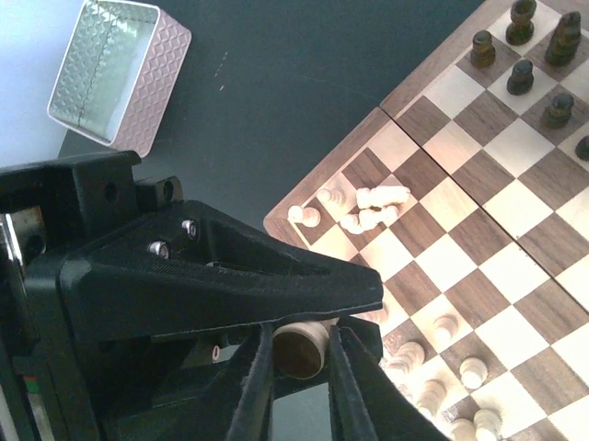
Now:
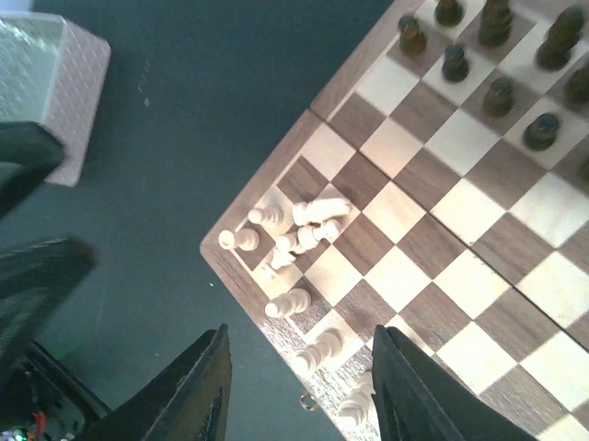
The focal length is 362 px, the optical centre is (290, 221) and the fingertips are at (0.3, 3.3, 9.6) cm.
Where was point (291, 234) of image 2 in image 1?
[353, 215]
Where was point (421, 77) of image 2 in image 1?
[487, 87]
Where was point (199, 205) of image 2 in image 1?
[263, 184]
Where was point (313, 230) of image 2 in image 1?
[373, 213]
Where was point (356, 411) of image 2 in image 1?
[403, 366]
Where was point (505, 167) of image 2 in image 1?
[557, 173]
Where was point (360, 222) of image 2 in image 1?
[416, 210]
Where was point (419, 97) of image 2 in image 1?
[483, 105]
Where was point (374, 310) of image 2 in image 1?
[421, 289]
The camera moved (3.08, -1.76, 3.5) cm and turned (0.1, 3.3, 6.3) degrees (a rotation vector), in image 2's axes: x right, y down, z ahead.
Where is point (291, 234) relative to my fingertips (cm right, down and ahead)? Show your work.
Same point in image 1: (353, 215)
Lens distortion: small
Corrected for the turn = (353, 215) rotated by (-0.1, -3.3, -6.3) degrees = (331, 210)
Shift in x = 331 - 291 = 40 px
Pixels from centre = 331 - 290 = 41 px
Depth = (focal length * move right - pixels from centre * move ahead) / shift = (362 * 3.08 - 41 * 3.5) / 40 = (1114.96 - 143.5) / 40 = 971.46 / 40 = 24.3 cm
Right of the camera = (x - centre x) * depth / focal length = (291 - 290) * 24.3 / 362 = 0.1 cm
Down from the camera = (y - centre y) * depth / focal length = (234 - 221) * 24.3 / 362 = 0.9 cm
From the fingertips = (right, down, depth) - fingertips = (0.1, 0.9, 24.3) - (0.3, 3.3, 9.6) = (-0.2, -2.4, 14.7) cm
If I closed now, would that point be between the fingertips? no
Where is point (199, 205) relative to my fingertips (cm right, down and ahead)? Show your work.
Same point in image 1: (263, 184)
Lens distortion: small
Corrected for the turn = (263, 184) rotated by (-0.1, -3.3, -6.3) degrees = (238, 189)
Shift in x = 238 - 199 = 39 px
Pixels from centre = 238 - 290 = -52 px
Depth = (focal length * move right - pixels from centre * move ahead) / shift = (362 * 3.08 - (-52) * 3.5) / 39 = (1114.96 - (-182)) / 39 = 1296.96 / 39 = 33.3 cm
Right of the camera = (x - centre x) * depth / focal length = (199 - 290) * 33.3 / 362 = -8.4 cm
Down from the camera = (y - centre y) * depth / focal length = (205 - 221) * 33.3 / 362 = -1.5 cm
From the fingertips = (right, down, depth) - fingertips = (-8.4, -1.5, 33.3) - (0.3, 3.3, 9.6) = (-8.7, -4.8, 23.7) cm
If I closed now, would that point be between the fingertips? no
